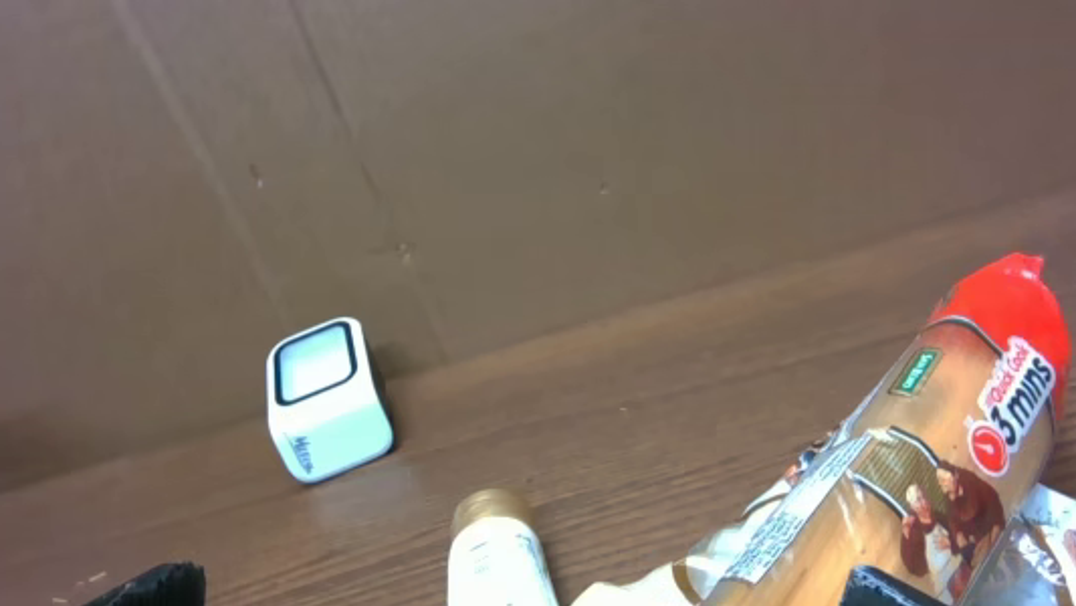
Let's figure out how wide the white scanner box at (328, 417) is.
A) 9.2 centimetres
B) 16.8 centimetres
A) 9.2 centimetres
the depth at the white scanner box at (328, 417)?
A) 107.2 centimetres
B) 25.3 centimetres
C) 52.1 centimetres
C) 52.1 centimetres
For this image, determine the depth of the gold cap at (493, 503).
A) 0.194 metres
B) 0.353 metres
B) 0.353 metres
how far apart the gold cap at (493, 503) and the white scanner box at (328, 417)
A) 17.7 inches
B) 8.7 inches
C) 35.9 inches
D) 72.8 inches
B) 8.7 inches
